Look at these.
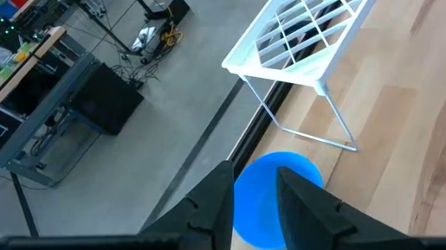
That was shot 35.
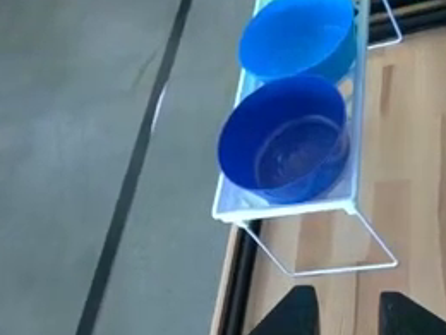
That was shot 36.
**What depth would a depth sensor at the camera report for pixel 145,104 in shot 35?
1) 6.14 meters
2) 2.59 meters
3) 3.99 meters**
2

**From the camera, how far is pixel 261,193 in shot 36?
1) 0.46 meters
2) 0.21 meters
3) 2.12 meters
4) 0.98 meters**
1

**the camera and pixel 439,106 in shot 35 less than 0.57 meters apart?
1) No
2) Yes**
2

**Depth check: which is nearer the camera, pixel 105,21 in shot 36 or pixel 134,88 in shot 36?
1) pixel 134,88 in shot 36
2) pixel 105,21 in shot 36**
1

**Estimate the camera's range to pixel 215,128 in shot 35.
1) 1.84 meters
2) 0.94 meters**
1

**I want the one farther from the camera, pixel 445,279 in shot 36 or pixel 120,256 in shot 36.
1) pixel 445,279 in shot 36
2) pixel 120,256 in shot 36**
2

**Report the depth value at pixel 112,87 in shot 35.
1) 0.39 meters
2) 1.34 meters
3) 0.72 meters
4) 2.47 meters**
4

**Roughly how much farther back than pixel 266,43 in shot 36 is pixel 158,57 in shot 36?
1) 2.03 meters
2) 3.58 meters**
1

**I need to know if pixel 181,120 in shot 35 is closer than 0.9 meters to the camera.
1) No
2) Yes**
1

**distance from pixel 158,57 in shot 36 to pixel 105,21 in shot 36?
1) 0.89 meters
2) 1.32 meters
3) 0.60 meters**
3

